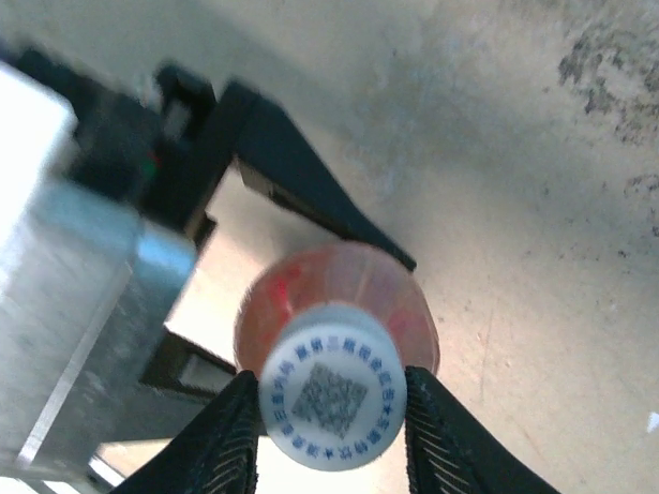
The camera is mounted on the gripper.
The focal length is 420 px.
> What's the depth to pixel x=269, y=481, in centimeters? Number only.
26.8
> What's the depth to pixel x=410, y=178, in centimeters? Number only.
26.9
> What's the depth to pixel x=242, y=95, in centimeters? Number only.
11.8
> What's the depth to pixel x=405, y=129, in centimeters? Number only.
26.9
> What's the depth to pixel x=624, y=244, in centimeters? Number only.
26.5
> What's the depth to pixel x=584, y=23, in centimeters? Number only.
26.7
